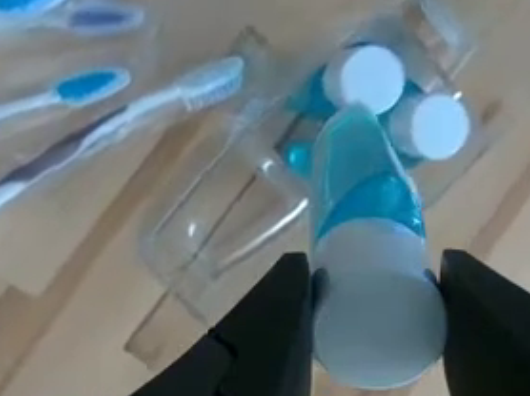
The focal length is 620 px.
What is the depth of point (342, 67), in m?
0.205
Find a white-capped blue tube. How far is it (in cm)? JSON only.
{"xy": [378, 318], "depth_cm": 9.6}
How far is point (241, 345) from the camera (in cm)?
7.1
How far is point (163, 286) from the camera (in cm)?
29.1
